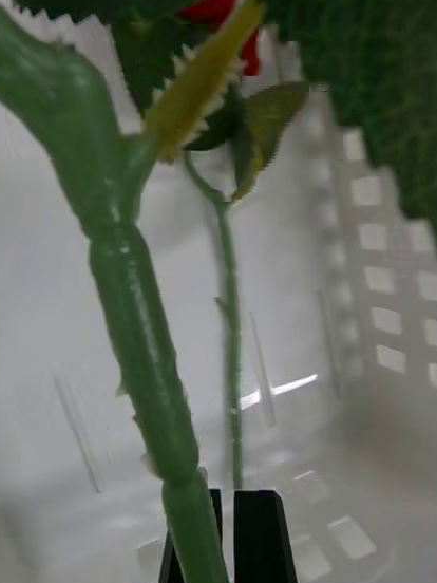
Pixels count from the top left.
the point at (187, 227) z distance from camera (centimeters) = 22
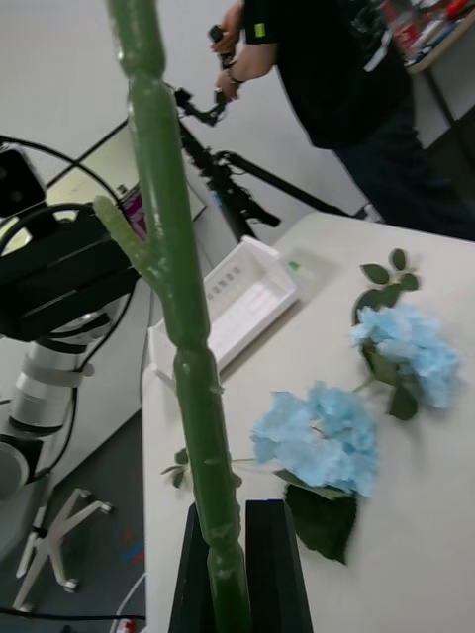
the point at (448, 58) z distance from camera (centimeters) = 228
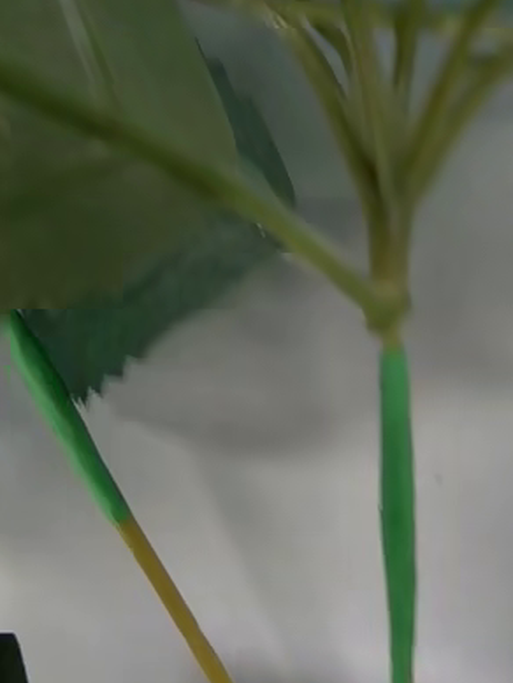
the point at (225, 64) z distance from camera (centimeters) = 13
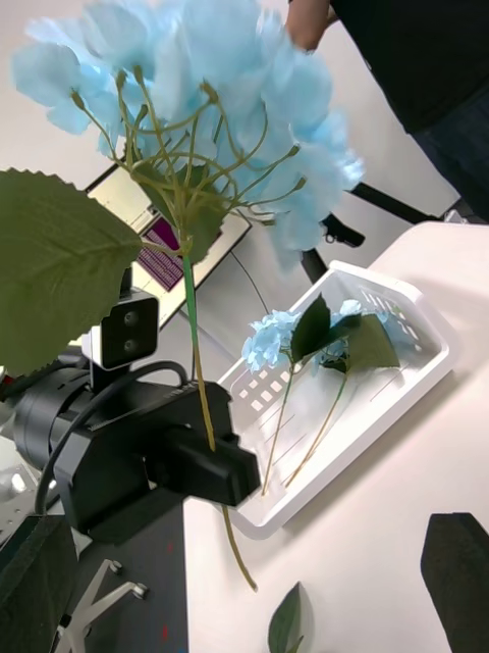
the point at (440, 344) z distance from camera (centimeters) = 48
